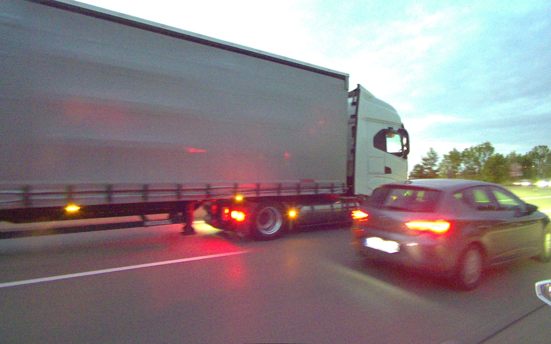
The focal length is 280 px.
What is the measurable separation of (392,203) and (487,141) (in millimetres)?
77607

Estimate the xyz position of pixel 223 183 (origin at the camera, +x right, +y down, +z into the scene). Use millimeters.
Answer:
(-1036, 221, 5664)

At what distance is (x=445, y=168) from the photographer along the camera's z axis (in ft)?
196

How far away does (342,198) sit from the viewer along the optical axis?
3088 mm

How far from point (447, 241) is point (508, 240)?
1.83 m

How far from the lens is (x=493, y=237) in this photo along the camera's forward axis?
4.01m

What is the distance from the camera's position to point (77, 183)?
4443 millimetres

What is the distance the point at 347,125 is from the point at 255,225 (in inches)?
142

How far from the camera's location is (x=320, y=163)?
7.02 m

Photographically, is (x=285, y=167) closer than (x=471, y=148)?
Yes

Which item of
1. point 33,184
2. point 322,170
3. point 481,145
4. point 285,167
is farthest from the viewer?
point 481,145

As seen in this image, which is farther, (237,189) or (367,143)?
(367,143)

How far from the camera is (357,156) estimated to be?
769cm

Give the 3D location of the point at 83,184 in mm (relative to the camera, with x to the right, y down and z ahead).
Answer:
(-3035, 182, 4485)

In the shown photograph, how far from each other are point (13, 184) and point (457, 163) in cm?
6922

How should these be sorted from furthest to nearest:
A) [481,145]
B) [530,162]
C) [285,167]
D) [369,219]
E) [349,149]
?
1. [530,162]
2. [481,145]
3. [349,149]
4. [285,167]
5. [369,219]

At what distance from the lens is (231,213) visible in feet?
19.4

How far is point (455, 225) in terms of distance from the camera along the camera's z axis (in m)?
3.62

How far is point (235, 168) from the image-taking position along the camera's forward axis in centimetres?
580

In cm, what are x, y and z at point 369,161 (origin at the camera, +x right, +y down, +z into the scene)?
(262, -29, 792)

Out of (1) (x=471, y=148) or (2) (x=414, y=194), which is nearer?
(2) (x=414, y=194)

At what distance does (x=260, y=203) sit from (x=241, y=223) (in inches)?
29.2

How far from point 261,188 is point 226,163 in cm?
95
